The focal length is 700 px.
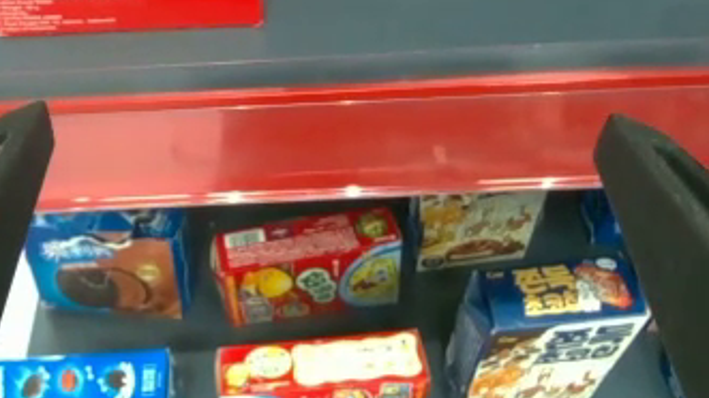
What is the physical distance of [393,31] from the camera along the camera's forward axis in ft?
0.778

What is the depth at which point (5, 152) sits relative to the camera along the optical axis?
3.97 inches

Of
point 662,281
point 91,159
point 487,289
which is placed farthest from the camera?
point 487,289

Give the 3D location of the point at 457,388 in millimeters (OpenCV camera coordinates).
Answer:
(76, 143, 547)

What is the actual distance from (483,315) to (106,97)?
1.069 ft

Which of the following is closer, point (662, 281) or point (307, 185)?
point (662, 281)

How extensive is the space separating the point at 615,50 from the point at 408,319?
38.9 centimetres

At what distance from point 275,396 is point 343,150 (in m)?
0.301

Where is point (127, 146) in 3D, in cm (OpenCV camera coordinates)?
(-7.5, -1.7, 22.1)

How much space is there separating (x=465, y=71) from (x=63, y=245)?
39.6 cm

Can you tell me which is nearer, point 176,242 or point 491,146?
point 491,146

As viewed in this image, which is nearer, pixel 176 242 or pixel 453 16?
pixel 453 16

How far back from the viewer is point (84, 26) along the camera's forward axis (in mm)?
217

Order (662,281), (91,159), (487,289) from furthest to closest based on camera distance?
(487,289)
(91,159)
(662,281)

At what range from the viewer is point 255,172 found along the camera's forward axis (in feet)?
0.761

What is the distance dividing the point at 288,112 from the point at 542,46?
0.089 metres

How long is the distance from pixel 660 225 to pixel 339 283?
46.6 cm

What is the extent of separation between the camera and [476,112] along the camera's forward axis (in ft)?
0.765

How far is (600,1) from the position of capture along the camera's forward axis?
0.257 m

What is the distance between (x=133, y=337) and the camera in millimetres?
570

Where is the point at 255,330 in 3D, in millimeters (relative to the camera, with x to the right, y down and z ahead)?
(-84, 110, 585)

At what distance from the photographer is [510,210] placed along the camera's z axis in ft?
1.884

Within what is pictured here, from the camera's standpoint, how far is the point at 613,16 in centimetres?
25.3
